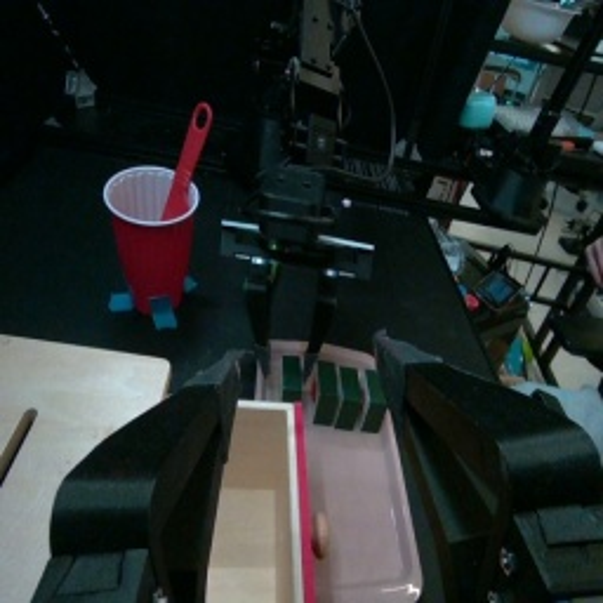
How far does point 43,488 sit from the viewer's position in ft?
0.640

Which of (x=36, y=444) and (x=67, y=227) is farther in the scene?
(x=67, y=227)

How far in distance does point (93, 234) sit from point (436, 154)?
2.141 ft

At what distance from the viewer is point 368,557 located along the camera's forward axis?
0.986 feet

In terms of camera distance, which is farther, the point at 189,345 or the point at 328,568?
the point at 189,345

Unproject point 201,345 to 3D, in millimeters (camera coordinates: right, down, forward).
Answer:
(-113, 35, 412)

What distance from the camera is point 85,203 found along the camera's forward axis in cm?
52.5

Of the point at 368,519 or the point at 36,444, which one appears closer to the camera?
the point at 36,444

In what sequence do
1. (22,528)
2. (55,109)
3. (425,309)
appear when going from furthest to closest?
1. (55,109)
2. (425,309)
3. (22,528)

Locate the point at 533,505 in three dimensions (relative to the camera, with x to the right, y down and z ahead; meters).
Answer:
(0.045, 0.030, 0.072)

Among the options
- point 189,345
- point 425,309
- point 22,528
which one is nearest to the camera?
point 22,528

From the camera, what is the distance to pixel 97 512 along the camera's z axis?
0.069m

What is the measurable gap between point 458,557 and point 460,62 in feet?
2.424

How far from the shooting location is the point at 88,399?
22.7cm

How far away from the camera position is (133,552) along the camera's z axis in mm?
69

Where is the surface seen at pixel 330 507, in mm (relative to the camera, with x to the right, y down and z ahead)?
(25, 133, 319)

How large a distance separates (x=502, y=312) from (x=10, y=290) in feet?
2.744

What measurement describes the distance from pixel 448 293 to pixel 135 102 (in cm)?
65.9

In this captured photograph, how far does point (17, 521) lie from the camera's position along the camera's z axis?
0.605ft

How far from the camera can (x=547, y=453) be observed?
7.3 cm

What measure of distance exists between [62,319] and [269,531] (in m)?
0.295

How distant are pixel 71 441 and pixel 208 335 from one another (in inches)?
8.48

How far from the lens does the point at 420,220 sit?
660 millimetres
